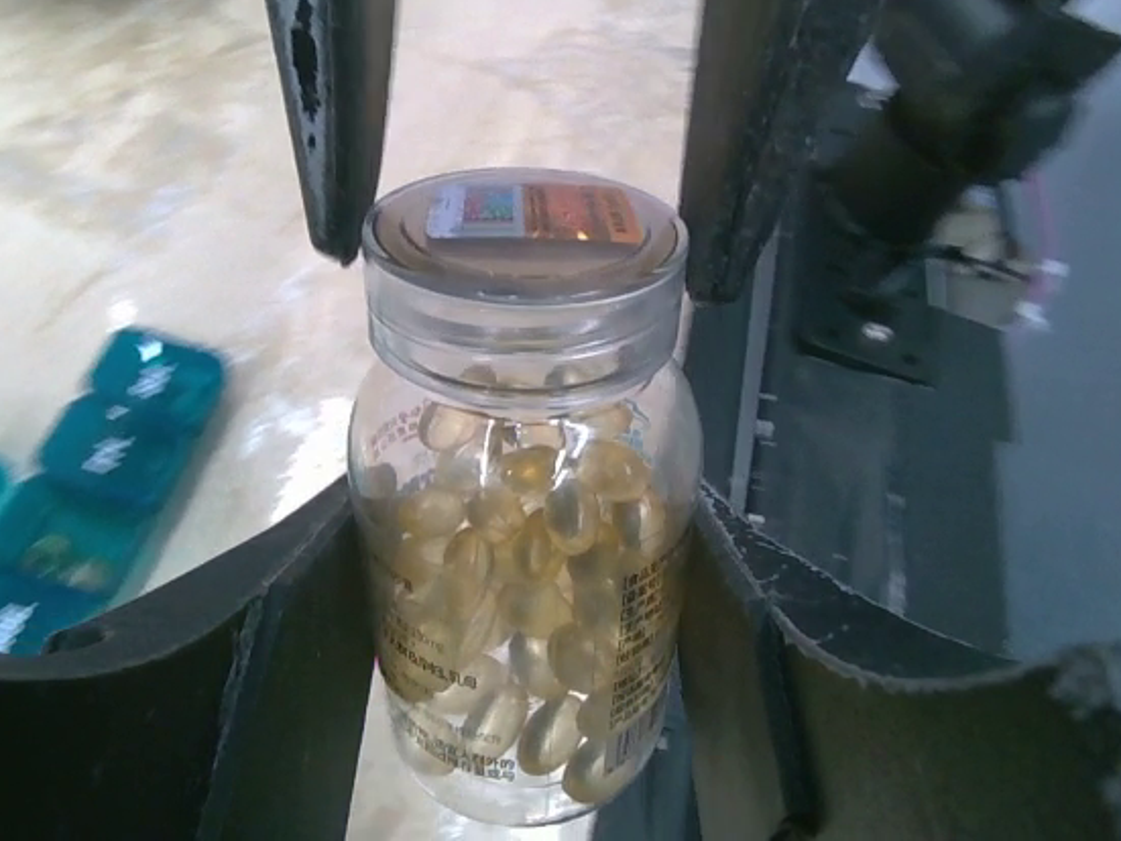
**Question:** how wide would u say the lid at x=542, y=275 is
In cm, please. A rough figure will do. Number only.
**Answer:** 4

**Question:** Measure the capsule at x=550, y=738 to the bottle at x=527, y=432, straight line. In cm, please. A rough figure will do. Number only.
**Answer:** 5

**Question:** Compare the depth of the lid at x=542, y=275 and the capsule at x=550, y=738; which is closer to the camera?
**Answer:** lid

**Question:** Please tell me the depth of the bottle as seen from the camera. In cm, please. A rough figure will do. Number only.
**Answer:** 9

